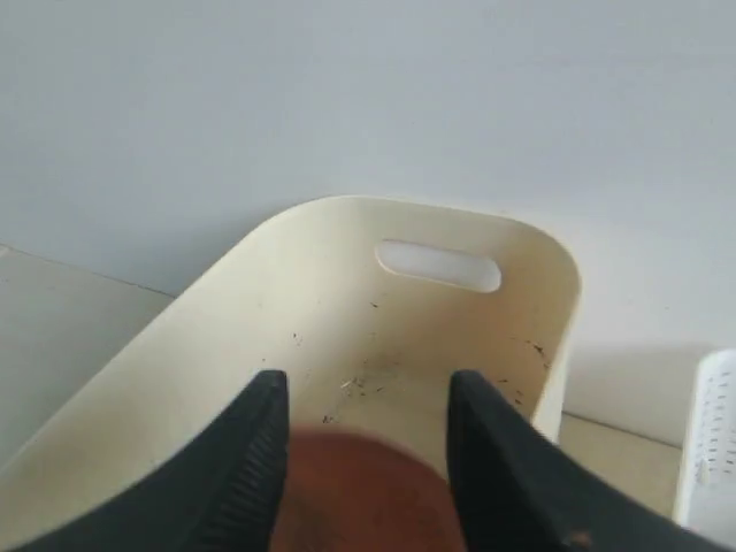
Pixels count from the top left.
Q: Which is at less depth: the spot at (110, 322) or the spot at (639, 21)?
A) the spot at (110, 322)
B) the spot at (639, 21)
A: B)
Q: What's the depth of the spot at (160, 185) in this frame?
A) 809 mm
B) 404 mm
C) 572 mm
A: B)
Q: is the spot at (472, 495) behind the spot at (61, 148) depth-wise
A) No
B) Yes
A: A)
Q: Which of the spot at (560, 283) and the spot at (171, 216) is at the greater distance from the camera?
A) the spot at (560, 283)
B) the spot at (171, 216)
A: B)
Q: What's the as-the-crow-flies distance from the spot at (171, 216) to the spot at (61, 148)?
A) 184 mm
B) 100 mm
C) 55 mm
A: B)
Q: How far is it from the spot at (160, 185) over to the spot at (110, 322)?
A) 50 mm
B) 164 mm
C) 91 mm
D) 297 mm
A: B)
Q: Next, the distance between the spot at (560, 283) and the spot at (472, 495).
A) 172 mm
B) 89 mm
A: A)
